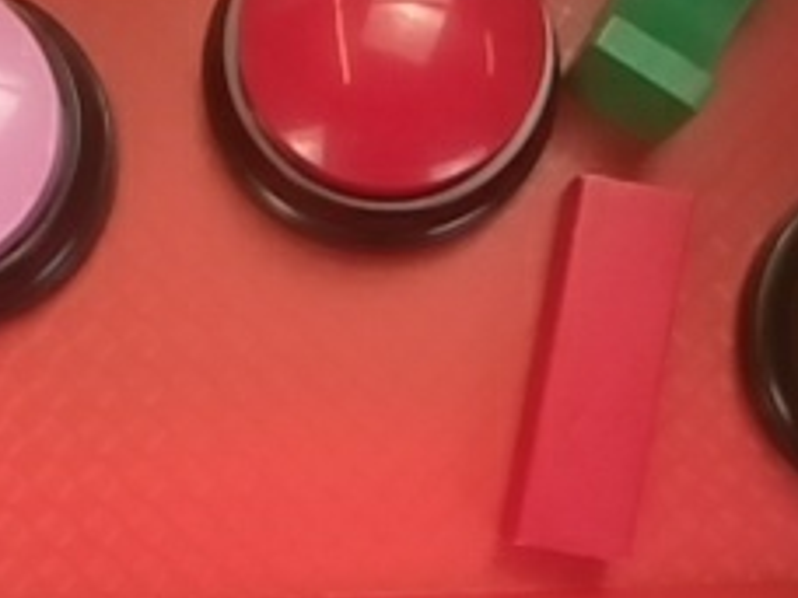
1. To centre the red tray located at (257, 578) in the frame, would a left or right pan of the camera help?
Options: right | left
left
2. If the red button located at (390, 57) should be pushed away from the red block located at (600, 361), do the fingers go on its left or right side in the camera image?
Options: left | right
right
3. Scanning the photo from top to bottom, do you reach the red button located at (390, 57) after the red block located at (600, 361)?
Options: no | yes
no
4. Sweeping the red button located at (390, 57) closer to the red block located at (600, 361): fingers go on which side of the red button located at (390, 57), left or right, in the camera view?
Options: left | right
left
